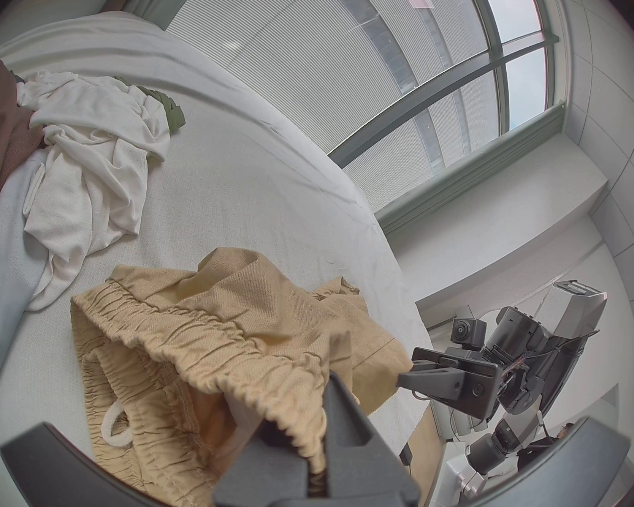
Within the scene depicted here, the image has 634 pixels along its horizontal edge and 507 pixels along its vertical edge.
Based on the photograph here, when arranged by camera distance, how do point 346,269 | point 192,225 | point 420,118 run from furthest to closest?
point 420,118
point 346,269
point 192,225

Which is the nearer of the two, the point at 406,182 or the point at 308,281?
the point at 308,281

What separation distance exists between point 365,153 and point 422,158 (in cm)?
53.4

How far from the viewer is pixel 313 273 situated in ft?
1.200

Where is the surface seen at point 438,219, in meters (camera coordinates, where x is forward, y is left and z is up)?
(1.849, -1.251, 0.369)

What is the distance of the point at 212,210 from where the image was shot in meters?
0.249

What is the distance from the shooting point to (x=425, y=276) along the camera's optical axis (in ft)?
6.014

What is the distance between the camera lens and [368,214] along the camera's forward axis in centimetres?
121.8

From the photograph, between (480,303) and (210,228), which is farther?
(480,303)

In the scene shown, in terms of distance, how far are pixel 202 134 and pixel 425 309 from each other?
2.558m

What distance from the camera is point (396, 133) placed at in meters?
1.268

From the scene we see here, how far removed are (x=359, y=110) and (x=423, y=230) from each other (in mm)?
1326

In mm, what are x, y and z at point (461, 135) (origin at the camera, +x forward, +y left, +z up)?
(1317, -1231, 1028)

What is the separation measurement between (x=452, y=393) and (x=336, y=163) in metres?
1.488

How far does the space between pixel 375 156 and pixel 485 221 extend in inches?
50.08

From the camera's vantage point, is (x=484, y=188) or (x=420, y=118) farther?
(x=484, y=188)

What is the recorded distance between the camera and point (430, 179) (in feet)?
5.335

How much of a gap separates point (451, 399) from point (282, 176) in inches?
20.59

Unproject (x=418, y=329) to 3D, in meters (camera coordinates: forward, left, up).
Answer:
(0.821, -0.478, -0.351)

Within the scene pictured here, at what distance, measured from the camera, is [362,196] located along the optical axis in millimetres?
1460

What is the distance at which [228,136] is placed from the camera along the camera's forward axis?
0.372 m

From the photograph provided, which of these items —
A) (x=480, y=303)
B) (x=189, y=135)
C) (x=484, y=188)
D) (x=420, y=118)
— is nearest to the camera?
(x=189, y=135)

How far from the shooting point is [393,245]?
208.4cm
